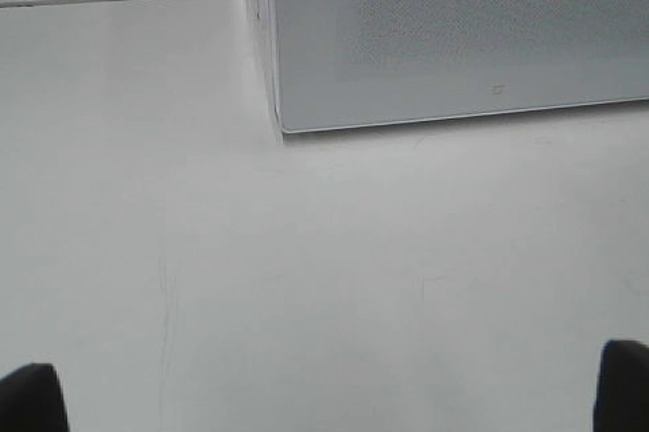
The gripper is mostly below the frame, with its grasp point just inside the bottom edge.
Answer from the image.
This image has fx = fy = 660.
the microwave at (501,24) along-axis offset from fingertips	398 mm
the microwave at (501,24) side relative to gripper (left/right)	Right
